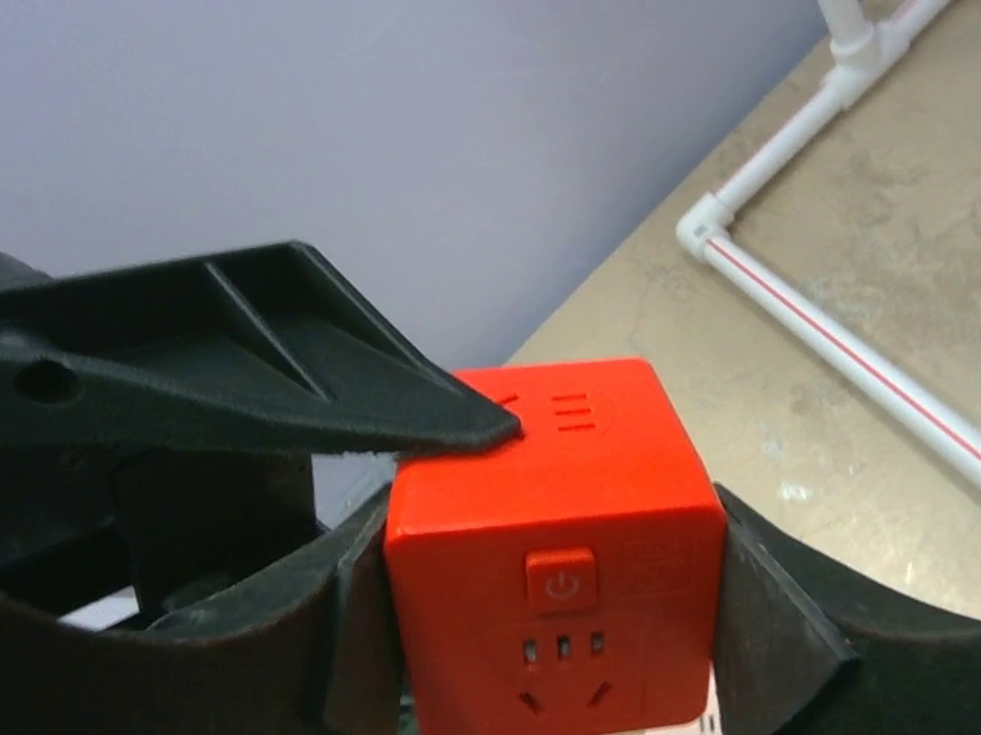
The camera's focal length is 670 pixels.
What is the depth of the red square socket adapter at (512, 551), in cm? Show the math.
Real size ≈ 5.4 cm
Opposite edges: (387, 558), (724, 540)
Size in the image = √((724 - 387)² + (558 - 540)²) = 337 px
Distance = focal length · real size / size in the image = 670 · 5.4 / 337 = 10.7 cm
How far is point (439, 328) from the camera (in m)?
0.683
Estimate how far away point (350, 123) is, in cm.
54.1
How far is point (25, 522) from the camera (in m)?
0.140
